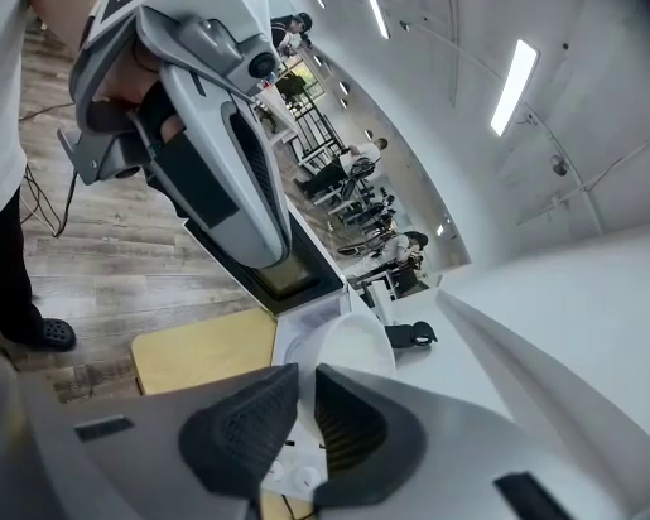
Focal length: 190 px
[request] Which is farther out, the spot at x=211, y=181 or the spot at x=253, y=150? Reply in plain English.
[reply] It's the spot at x=253, y=150.
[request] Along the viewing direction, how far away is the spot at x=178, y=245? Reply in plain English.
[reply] Approximately 108.4 centimeters.
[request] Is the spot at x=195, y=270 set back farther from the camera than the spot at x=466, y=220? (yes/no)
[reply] No
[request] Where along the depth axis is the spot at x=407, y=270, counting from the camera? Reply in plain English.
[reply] Approximately 390.3 centimeters.
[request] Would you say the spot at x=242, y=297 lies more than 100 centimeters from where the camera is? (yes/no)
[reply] Yes
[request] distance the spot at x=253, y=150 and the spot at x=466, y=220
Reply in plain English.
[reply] 342.8 centimeters
